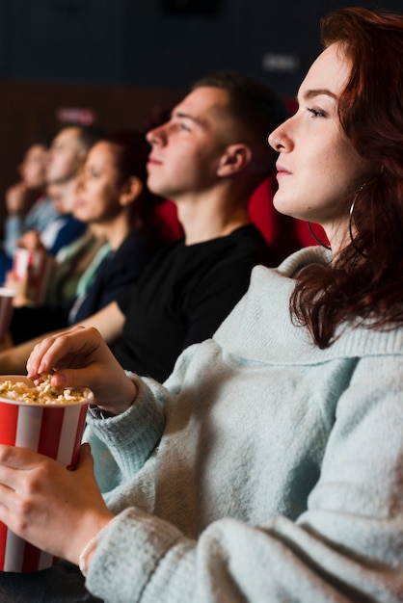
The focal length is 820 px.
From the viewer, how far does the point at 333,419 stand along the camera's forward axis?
0.84 m

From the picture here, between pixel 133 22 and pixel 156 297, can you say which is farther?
pixel 133 22

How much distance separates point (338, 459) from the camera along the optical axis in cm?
77

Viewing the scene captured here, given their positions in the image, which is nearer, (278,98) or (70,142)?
(278,98)

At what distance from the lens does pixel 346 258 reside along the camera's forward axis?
90 centimetres

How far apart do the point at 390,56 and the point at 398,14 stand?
0.37 ft

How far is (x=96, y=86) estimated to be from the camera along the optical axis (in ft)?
16.4

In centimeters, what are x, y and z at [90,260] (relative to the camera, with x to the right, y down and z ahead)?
(-40, -15, 295)

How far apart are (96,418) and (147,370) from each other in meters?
0.51

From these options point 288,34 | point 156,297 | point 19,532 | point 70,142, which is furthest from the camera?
point 288,34

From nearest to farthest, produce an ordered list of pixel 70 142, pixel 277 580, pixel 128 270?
1. pixel 277 580
2. pixel 128 270
3. pixel 70 142

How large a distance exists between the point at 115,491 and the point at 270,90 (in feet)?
3.43

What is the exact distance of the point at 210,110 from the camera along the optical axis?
1769mm

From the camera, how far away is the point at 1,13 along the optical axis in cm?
497

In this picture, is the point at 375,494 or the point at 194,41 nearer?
the point at 375,494

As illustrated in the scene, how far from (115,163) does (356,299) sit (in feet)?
5.57

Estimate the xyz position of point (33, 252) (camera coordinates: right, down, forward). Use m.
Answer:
(-0.50, -0.14, 2.43)

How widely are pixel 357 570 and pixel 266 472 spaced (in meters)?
0.19

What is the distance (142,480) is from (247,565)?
322mm

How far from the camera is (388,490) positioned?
0.72 m

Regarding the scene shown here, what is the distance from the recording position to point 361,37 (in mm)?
916

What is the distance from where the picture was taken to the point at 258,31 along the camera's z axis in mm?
4660

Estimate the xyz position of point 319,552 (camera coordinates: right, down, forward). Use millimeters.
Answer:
(103, 218, 710)
